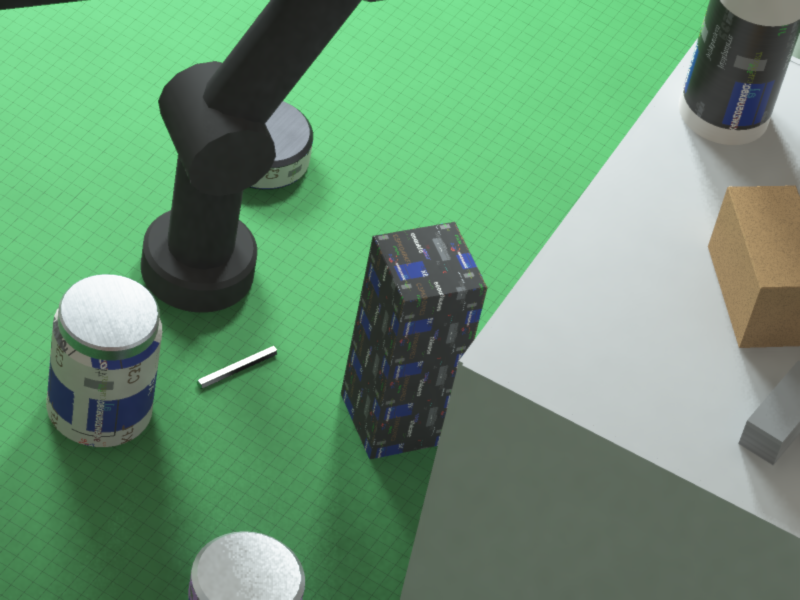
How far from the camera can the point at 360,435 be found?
2243 millimetres

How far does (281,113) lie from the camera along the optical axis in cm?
242.6

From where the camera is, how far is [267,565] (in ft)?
6.915

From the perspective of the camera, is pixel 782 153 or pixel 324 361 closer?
pixel 782 153

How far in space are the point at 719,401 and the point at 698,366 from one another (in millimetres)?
31

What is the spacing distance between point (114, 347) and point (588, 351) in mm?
429

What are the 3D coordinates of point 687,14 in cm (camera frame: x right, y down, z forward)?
(26.8, -26.7, 264.0)

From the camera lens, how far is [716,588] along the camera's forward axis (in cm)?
184.2

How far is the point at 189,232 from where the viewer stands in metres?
2.266

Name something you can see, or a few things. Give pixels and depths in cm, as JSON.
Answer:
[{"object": "box", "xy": [410, 336], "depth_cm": 212.8}]

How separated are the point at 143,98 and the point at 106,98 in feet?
0.106

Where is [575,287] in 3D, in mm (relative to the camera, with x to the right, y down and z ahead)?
(117, -8, 1887)

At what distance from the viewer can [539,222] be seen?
2433mm

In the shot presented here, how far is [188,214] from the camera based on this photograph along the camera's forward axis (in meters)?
2.252

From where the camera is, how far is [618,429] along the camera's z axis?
5.938 ft

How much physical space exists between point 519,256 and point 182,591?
46.2cm

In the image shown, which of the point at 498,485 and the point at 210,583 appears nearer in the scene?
the point at 498,485

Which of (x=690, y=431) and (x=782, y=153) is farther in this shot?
(x=782, y=153)
